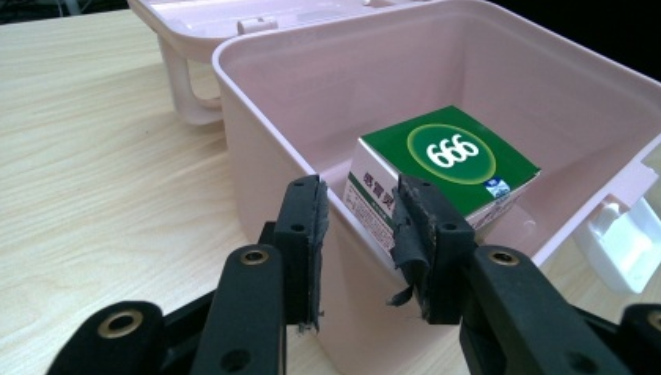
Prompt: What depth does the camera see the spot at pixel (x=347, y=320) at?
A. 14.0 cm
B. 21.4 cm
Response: A

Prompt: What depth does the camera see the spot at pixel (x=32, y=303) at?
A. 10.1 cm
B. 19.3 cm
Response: B

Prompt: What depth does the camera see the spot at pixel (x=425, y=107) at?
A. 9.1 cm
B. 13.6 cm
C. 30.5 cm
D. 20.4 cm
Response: C

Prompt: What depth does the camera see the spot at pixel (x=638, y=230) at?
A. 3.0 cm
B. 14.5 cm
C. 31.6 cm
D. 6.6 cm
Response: B

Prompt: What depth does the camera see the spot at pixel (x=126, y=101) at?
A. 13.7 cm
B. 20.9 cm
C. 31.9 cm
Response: C

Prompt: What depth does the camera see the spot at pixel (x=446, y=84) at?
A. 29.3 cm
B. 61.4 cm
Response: A

